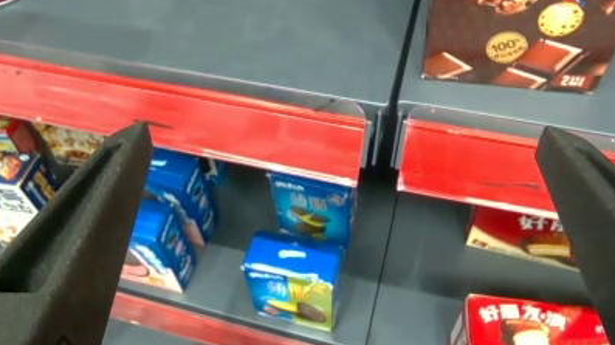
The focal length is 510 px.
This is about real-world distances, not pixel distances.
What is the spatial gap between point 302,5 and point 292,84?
0.075 metres

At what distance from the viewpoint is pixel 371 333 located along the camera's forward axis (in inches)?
24.55

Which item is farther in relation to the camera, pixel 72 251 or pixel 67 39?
pixel 67 39

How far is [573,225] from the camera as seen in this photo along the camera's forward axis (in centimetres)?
10.6

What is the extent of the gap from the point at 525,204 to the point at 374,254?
41.0cm

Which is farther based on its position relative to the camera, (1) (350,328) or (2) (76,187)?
(1) (350,328)

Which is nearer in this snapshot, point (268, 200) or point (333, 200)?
point (333, 200)

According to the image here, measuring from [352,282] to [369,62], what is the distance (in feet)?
1.385

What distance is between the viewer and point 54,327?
75 millimetres

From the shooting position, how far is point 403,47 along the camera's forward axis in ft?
1.002

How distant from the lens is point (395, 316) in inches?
24.99

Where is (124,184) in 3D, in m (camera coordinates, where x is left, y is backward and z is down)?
(0.038, -0.105, 0.002)

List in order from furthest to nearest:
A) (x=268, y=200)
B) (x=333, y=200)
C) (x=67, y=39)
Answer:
(x=268, y=200), (x=333, y=200), (x=67, y=39)

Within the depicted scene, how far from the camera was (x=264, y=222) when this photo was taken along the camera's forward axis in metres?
0.709

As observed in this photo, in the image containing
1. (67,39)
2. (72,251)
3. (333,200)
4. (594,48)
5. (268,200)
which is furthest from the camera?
(268,200)

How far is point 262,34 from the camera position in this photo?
1.035 ft

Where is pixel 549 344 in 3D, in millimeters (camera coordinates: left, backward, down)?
(-239, -501, 170)

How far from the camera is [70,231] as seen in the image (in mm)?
89

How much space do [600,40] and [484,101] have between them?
63mm

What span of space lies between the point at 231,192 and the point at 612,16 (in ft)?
1.870

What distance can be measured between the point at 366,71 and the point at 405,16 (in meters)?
0.059

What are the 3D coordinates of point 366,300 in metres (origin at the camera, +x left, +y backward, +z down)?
(-0.075, -0.648, 0.163)

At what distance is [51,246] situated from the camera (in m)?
0.087
